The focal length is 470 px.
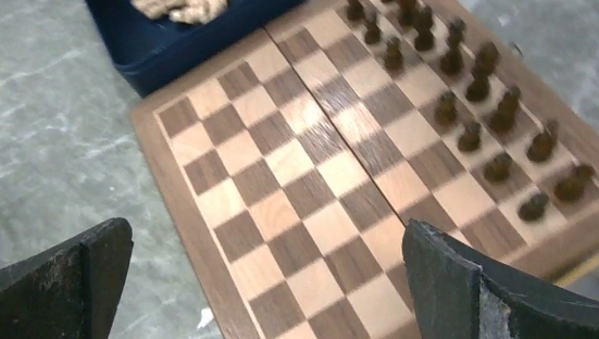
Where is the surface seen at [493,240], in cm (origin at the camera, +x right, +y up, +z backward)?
(12.5, -4.6, -30.7)

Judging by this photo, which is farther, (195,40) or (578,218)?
(195,40)

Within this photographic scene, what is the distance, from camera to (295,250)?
0.330 meters

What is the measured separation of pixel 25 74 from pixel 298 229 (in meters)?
0.363

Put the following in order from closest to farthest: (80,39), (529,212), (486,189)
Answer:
(529,212) → (486,189) → (80,39)

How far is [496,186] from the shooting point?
0.321 metres

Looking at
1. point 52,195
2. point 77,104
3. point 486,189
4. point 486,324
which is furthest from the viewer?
point 77,104

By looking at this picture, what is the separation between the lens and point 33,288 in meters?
0.093

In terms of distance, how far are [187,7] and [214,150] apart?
0.186 meters

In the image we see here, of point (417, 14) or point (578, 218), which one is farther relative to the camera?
point (417, 14)

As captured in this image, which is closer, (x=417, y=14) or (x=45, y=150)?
(x=417, y=14)

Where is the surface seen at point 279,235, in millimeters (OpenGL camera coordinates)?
(-14, -47, -337)

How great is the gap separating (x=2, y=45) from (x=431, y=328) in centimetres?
57.5

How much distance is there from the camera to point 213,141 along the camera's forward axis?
1.250 feet

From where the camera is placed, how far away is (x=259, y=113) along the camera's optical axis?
0.383 metres

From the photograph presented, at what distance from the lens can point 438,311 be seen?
0.117 metres

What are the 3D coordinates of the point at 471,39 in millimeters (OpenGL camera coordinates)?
(134, 102, -373)

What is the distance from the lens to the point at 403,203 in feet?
1.078

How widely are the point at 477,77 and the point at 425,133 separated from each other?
0.052 meters

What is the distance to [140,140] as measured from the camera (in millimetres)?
397

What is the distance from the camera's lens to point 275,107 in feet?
1.255

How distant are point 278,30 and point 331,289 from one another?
0.228 metres

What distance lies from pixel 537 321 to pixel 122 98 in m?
0.444
